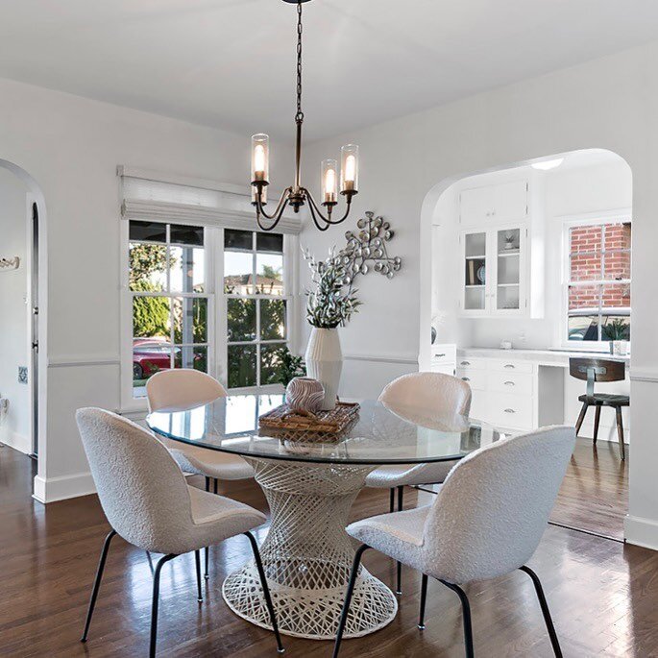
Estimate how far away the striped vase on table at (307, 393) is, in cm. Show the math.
Opposite edges: (285, 395), (324, 395)
Real size ≈ 15.7 cm
Size in the image = 324 - 285 = 39 px
Focal length ≈ 620 px
Depth = focal length × real size / size in the image = 620 × 15.7 / 39 = 249.6 cm
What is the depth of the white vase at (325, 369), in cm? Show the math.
Opposite edges: (324, 328), (324, 409)
Real size ≈ 36.2 cm
Size in the image = 409 - 328 = 81 px
Depth = focal length × real size / size in the image = 620 × 36.2 / 81 = 277.1 cm
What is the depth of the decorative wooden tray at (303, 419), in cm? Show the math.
Opposite edges: (258, 418), (358, 415)
Real size ≈ 38.4 cm
Size in the image = √((358 - 258)² + (418 - 415)²) = 100 px
Depth = focal length × real size / size in the image = 620 × 38.4 / 100 = 238.1 cm
